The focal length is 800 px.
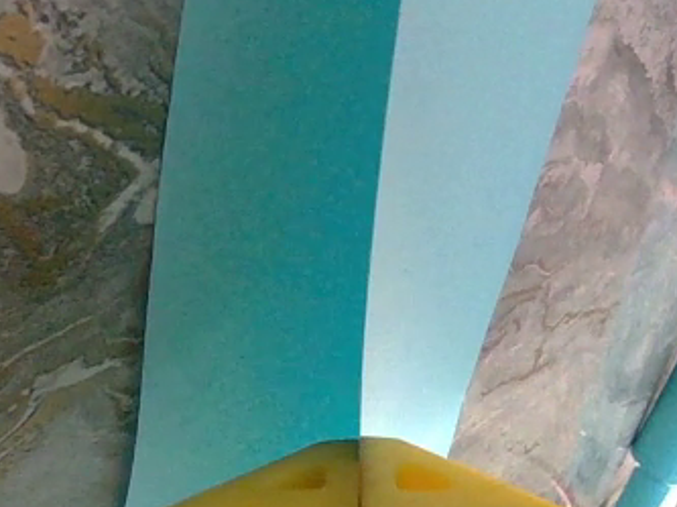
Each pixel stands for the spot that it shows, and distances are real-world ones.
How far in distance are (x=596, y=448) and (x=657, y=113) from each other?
7.49 inches

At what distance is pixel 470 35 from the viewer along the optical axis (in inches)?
4.84

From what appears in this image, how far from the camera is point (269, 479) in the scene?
81 mm

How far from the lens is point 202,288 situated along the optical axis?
102 millimetres

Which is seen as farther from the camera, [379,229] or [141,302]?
[379,229]

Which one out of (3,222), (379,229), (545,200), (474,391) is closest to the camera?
(3,222)

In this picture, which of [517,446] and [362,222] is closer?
[362,222]

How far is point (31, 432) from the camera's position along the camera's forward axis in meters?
0.093

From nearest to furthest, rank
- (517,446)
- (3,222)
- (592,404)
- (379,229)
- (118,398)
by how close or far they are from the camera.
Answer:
(3,222)
(118,398)
(379,229)
(517,446)
(592,404)

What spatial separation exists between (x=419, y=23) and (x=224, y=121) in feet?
0.116

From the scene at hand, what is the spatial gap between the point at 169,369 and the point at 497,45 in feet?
0.241

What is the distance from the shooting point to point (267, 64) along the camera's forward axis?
0.092 meters

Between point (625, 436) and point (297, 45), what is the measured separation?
35.8 cm

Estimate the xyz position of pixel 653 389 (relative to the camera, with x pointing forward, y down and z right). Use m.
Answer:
(0.403, 0.068, 0.157)

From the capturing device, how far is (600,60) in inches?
6.68

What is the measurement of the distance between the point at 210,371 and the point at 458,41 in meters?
0.061

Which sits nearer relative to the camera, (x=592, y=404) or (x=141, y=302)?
(x=141, y=302)

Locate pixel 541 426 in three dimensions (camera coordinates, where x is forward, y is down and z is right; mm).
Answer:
(269, 57, 67)

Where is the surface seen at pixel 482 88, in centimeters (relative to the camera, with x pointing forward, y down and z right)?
(13.3, -2.8, 2.4)

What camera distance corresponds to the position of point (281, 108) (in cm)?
9.8

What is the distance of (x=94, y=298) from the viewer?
0.091 m

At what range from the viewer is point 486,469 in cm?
23.9

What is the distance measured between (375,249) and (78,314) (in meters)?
0.054
